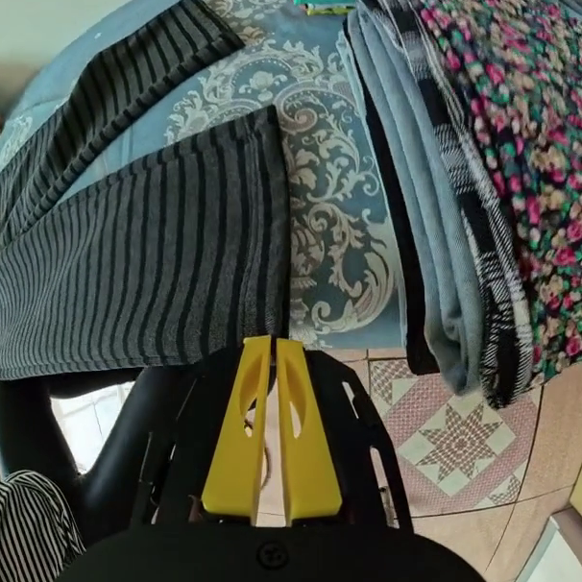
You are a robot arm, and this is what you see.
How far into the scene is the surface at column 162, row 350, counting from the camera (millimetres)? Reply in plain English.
The picture puts the surface at column 162, row 350 at a depth of 263 millimetres.
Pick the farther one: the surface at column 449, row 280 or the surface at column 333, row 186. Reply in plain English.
In terms of distance to the camera, between the surface at column 449, row 280 and the surface at column 333, row 186 the larger belongs to the surface at column 333, row 186.
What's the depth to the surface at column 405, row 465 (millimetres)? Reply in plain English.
Seen from the camera, the surface at column 405, row 465 lies at a depth of 726 millimetres.
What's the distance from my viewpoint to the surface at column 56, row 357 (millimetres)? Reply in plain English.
Looking through the camera, the surface at column 56, row 357 is about 324 millimetres away.
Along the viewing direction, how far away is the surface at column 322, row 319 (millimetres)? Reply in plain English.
Measured from the camera, the surface at column 322, row 319 is 269 millimetres away.
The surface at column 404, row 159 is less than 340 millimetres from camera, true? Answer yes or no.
Yes.
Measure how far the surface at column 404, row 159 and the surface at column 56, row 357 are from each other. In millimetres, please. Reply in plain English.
Going straight from the surface at column 404, row 159 to the surface at column 56, row 357 covers 512 millimetres.
